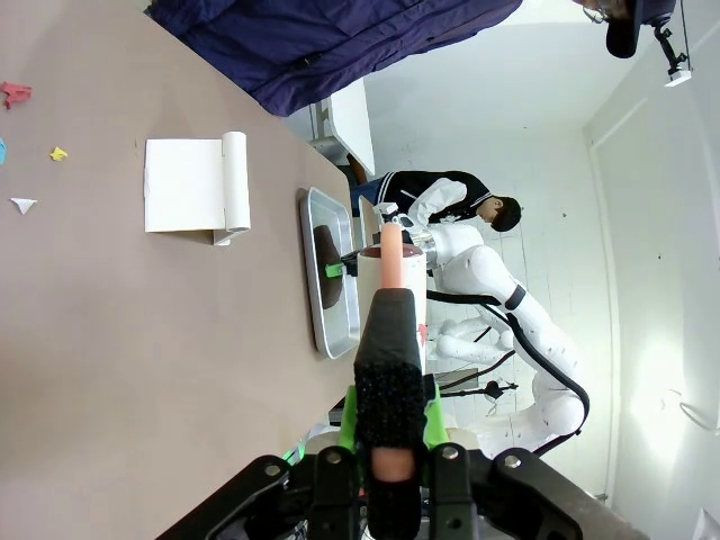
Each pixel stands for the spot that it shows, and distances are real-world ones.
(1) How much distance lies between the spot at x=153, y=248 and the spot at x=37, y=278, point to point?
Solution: 15.0 centimetres.
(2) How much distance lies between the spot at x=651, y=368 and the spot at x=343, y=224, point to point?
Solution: 281.4 centimetres.
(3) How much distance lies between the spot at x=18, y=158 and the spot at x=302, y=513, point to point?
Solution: 32.0 centimetres.
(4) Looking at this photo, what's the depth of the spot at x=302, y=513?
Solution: 9.0 centimetres.
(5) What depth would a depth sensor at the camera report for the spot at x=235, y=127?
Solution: 58.2 centimetres.
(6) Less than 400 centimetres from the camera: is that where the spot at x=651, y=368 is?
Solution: Yes.
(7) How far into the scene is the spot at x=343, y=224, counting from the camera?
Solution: 107.1 centimetres.
